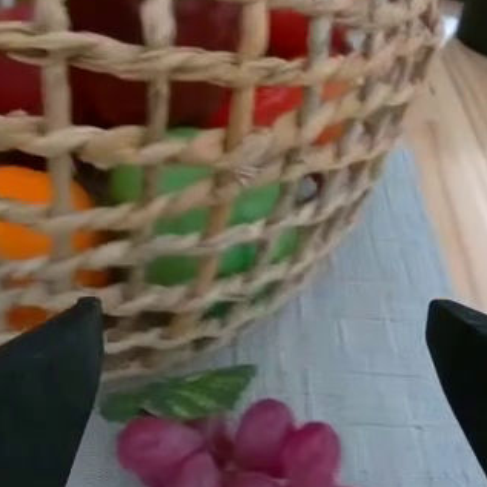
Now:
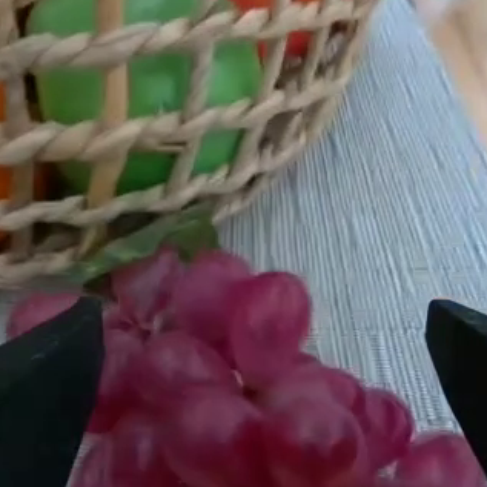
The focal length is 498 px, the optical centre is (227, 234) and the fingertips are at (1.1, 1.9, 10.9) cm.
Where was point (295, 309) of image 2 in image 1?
[333, 452]
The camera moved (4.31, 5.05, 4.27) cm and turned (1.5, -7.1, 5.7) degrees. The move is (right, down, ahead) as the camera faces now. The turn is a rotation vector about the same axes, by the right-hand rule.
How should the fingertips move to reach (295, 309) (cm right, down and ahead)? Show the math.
Same point in image 1: (333, 452)
Lens distortion: small
Corrected for the turn = (333, 452) rotated by (-1.5, 7.1, -5.7) degrees = (424, 461)
Disparity in y = 461 - 309 = 152 px
Pixels from centre = 461 - 234 = 227 px
Depth = (focal length · move down - pixels from centre · move ahead) / disparity = (498 · 5.05 - 227 · 4.27) / 152 = (2514.9 - 969.29) / 152 = 1545.61 / 152 = 10.2 cm
Right of the camera = (x - centre x) · depth / focal length = (295 - 227) · 10.2 / 498 = 1.4 cm
Down from the camera = (y - centre y) · depth / focal length = (309 - 234) · 10.2 / 498 = 1.5 cm
Offset = (right, down, depth) - fingertips = (1.4, 1.5, 10.2) - (1.1, 1.9, 10.9) = (0.3, -0.4, -0.7) cm
Between the fingers? yes
